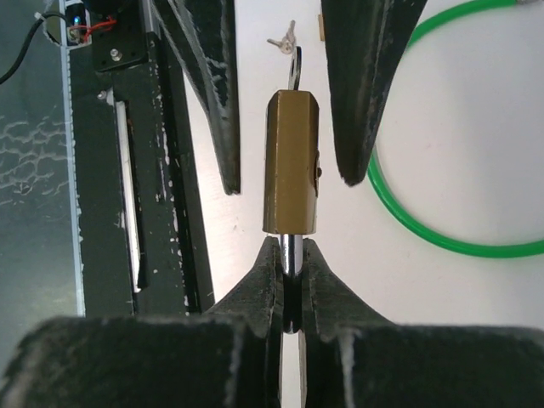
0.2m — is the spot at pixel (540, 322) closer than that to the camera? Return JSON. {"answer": false}
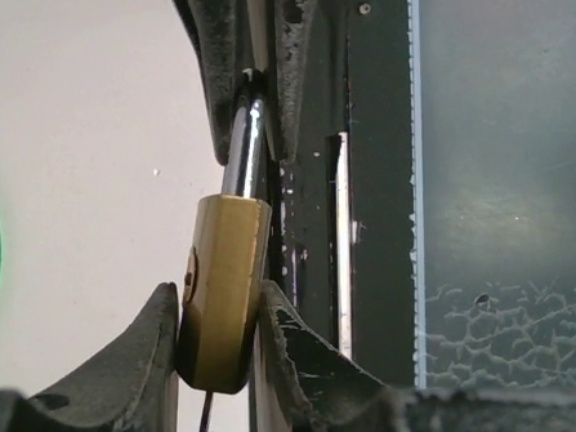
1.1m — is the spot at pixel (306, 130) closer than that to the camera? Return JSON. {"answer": true}
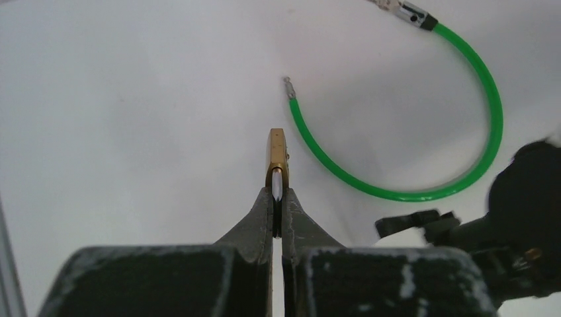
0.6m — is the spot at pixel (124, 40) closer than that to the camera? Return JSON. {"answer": true}
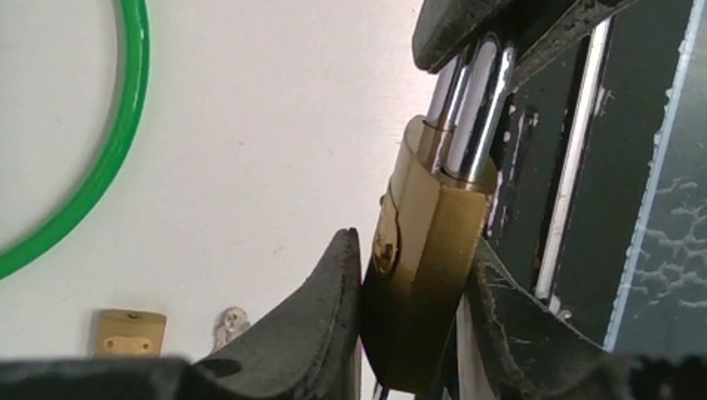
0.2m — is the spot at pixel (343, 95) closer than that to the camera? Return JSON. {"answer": false}
